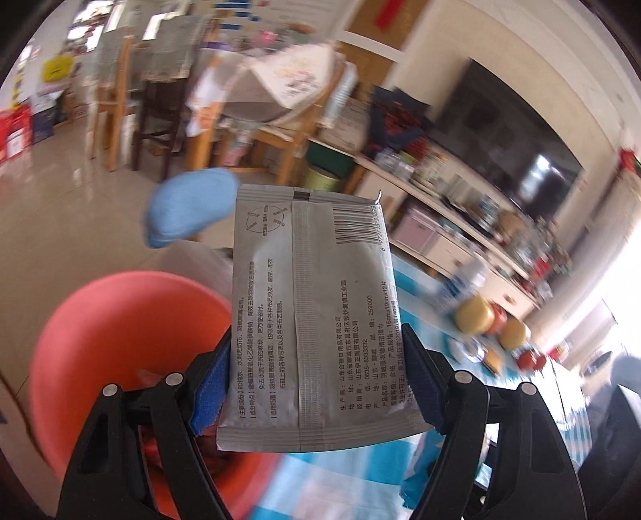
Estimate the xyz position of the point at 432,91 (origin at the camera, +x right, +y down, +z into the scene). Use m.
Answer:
(0.724, -1.132, 1.198)

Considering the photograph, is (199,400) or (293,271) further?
(293,271)

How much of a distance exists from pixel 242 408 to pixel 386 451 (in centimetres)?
20.8

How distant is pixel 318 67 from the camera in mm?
831

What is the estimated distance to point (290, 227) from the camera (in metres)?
0.129

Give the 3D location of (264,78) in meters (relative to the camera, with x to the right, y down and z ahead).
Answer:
(-0.238, -0.764, 0.776)

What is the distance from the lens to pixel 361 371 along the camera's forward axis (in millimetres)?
99

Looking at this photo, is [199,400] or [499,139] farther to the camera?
[499,139]

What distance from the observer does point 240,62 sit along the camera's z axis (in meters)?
0.689

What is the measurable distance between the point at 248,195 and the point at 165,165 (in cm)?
131.2

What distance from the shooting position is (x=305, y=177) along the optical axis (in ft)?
5.048

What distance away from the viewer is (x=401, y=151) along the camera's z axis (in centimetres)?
137.2

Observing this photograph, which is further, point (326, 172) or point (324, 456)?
point (326, 172)

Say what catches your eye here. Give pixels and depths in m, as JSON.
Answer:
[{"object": "open pink bin", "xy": [120, 331], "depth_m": 0.176}, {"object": "grey foil packet", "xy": [313, 311], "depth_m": 0.110}, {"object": "blue stool", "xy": [188, 204], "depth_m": 0.408}]

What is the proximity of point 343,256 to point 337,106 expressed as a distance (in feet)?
4.344

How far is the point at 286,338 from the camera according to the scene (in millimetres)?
103

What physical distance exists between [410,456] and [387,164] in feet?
4.432

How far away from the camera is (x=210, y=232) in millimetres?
1062
